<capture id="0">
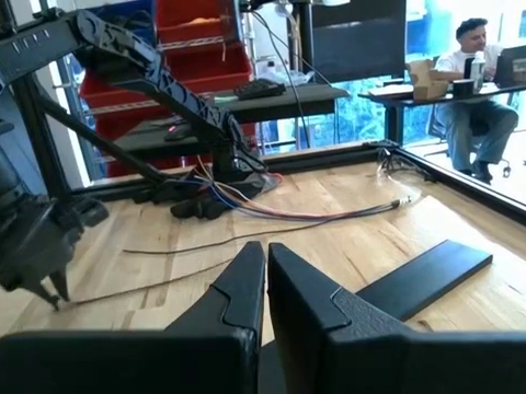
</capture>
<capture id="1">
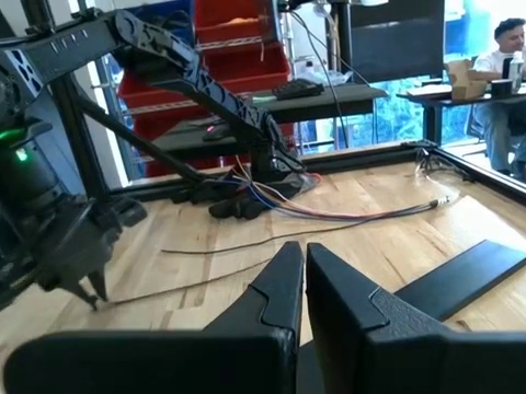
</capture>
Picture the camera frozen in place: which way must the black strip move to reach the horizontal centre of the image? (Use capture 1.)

left

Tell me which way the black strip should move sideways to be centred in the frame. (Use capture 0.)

left

